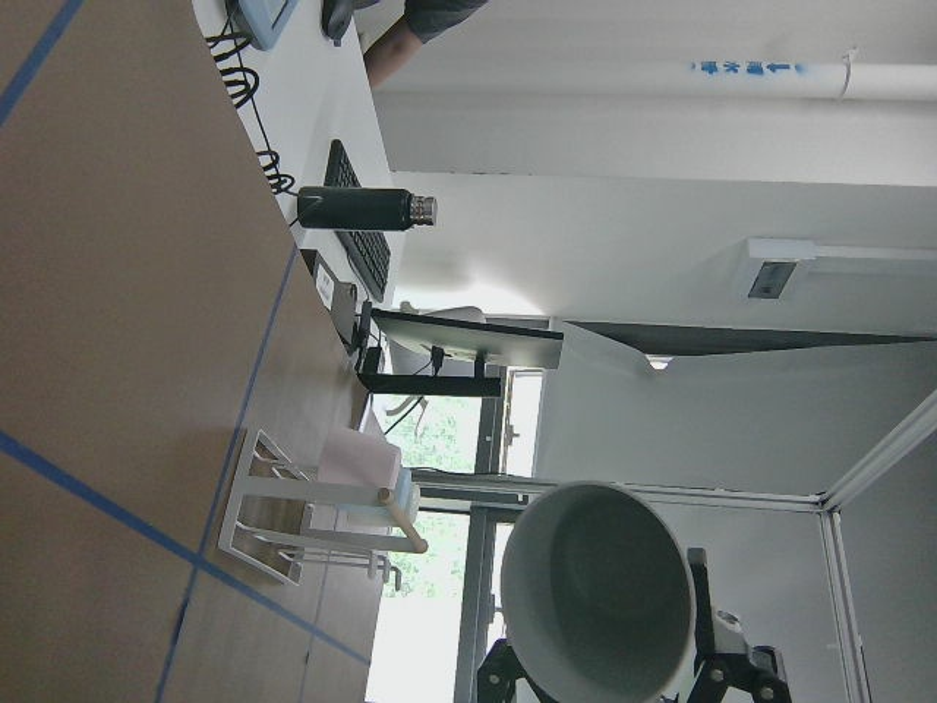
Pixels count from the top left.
How long is the dark bottle in reality?
226 mm.
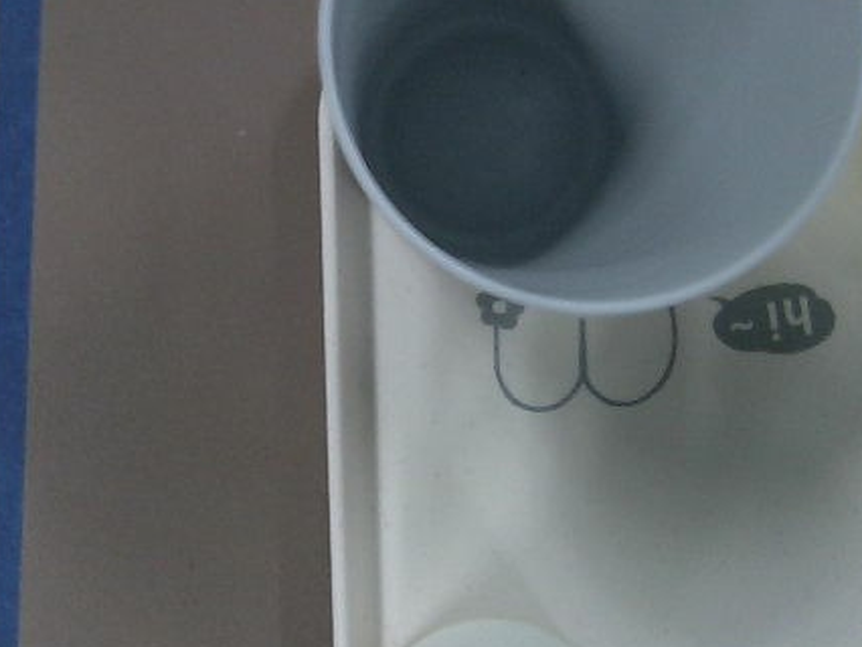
How long is the small dark badge at pixel (782, 318) in reality?
28 mm.
